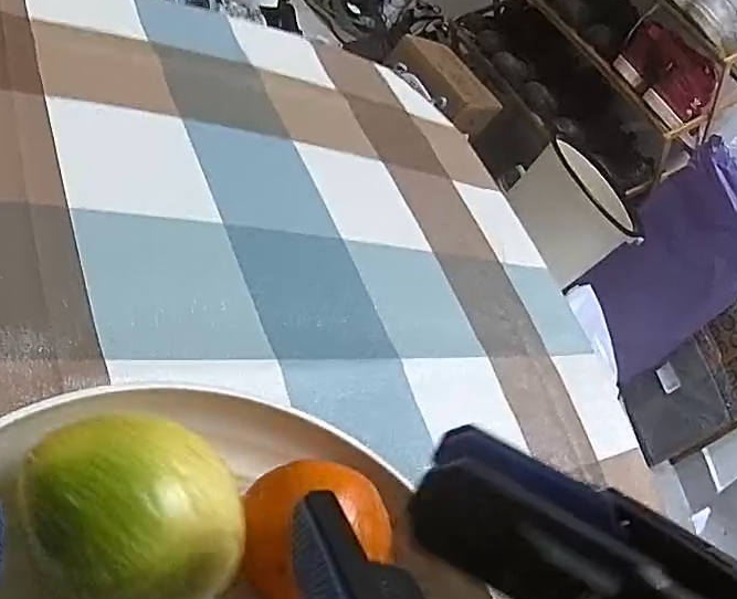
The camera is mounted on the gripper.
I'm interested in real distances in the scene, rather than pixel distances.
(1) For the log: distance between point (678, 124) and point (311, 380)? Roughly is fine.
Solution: 1660 mm
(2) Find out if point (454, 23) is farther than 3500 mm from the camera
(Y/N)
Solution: N
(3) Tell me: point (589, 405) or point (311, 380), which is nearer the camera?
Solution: point (311, 380)
